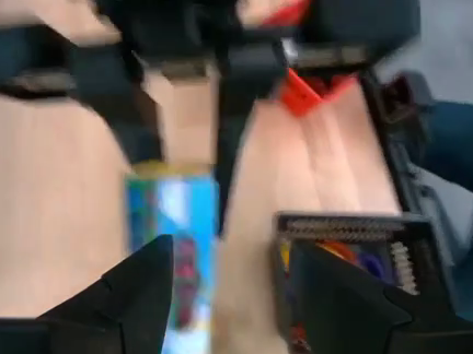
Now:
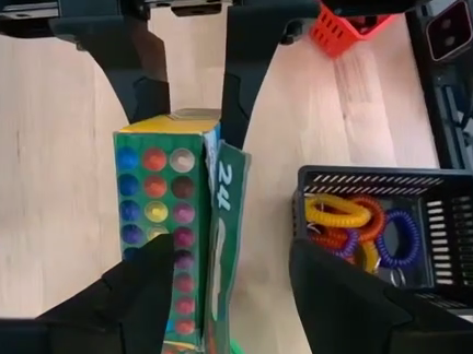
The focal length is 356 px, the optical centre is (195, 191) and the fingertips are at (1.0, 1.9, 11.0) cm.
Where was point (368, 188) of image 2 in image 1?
[338, 232]
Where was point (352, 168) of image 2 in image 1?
[322, 213]
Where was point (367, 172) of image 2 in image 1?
[336, 216]
